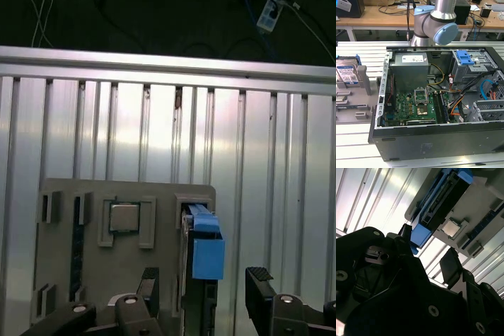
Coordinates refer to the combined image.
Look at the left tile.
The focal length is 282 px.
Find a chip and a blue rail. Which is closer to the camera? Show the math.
Chip: at (124, 218), depth ≈ 32.5 cm
Blue rail: at (206, 251), depth ≈ 18.5 cm
Compare the depths: 18.5 < 32.5
Closer: blue rail
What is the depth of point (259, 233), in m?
0.348
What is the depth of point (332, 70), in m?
0.356
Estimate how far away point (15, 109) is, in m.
0.345
